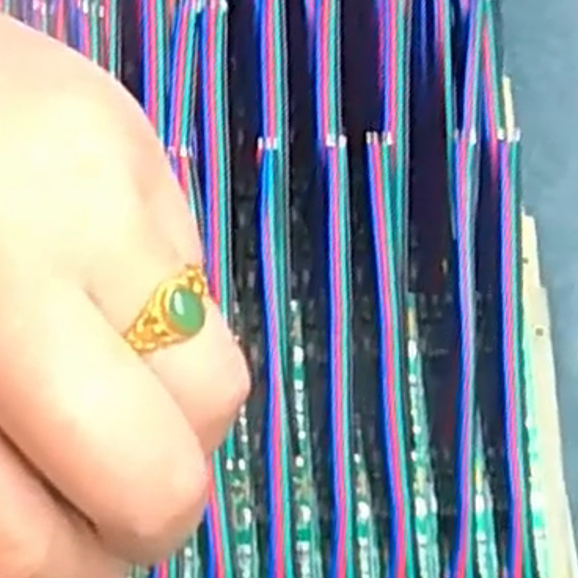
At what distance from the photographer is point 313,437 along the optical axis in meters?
0.211

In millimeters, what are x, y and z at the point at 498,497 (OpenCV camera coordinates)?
(44, 43, 208)

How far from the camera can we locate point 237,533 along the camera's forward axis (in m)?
0.208

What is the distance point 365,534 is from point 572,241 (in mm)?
87

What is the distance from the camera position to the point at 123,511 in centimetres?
15.0

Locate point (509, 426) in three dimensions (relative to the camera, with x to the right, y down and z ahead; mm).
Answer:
(47, 29, 209)

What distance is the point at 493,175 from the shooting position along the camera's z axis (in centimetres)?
20.2

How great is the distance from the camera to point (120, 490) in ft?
0.487

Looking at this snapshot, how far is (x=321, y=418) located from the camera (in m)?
0.211

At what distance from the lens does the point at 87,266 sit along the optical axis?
0.480 ft

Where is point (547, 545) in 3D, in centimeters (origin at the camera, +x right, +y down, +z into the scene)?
(5.4, 5.3, 20.6)

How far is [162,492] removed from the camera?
5.94 inches

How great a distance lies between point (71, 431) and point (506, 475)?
10.2 centimetres

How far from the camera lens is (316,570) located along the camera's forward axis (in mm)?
207
